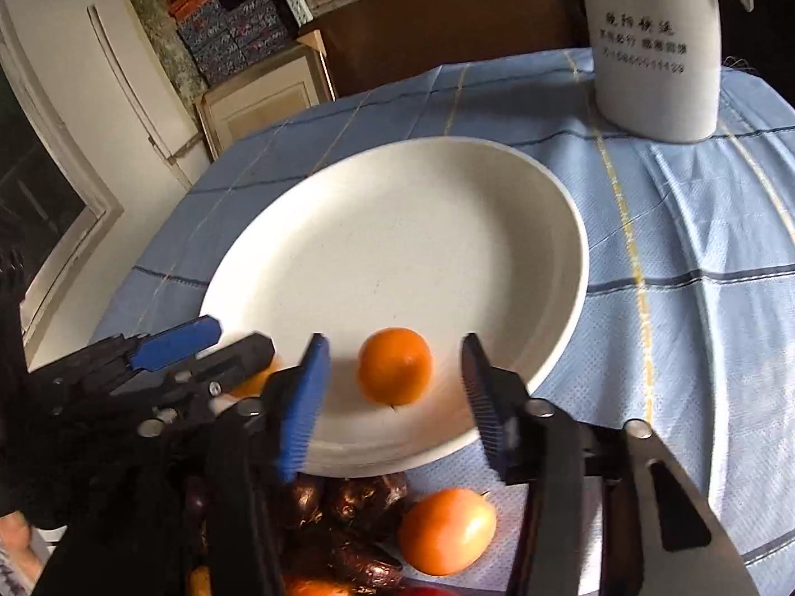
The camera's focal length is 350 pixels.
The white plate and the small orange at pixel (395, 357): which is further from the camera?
The white plate is further.
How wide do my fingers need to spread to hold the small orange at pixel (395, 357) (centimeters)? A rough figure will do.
Approximately 3 cm.
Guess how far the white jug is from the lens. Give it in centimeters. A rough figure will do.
Approximately 18 cm.
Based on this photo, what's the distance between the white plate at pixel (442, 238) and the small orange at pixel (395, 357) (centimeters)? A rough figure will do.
~11 cm
